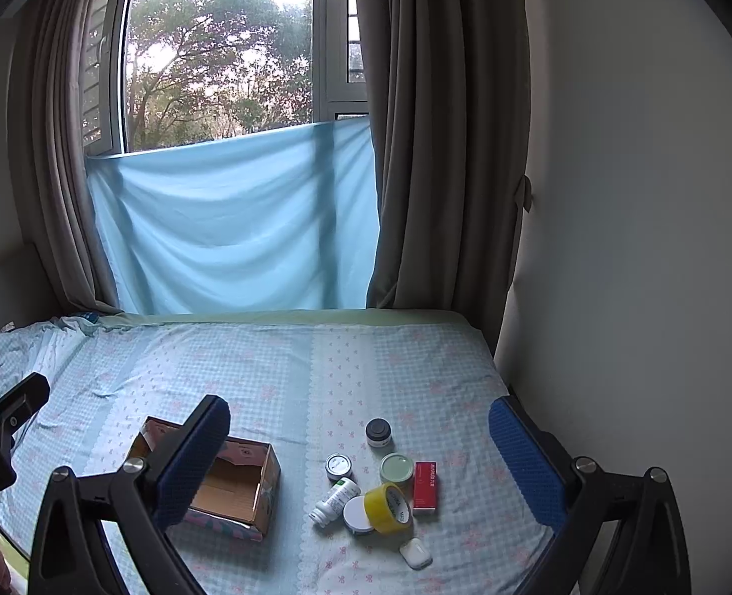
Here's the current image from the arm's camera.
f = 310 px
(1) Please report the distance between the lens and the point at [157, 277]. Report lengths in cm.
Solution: 111.4 cm
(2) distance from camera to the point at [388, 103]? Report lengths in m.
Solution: 0.698 m
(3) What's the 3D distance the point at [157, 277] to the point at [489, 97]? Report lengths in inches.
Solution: 55.3 in
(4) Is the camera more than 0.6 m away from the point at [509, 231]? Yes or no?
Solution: yes
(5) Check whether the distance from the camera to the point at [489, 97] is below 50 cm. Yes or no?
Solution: no
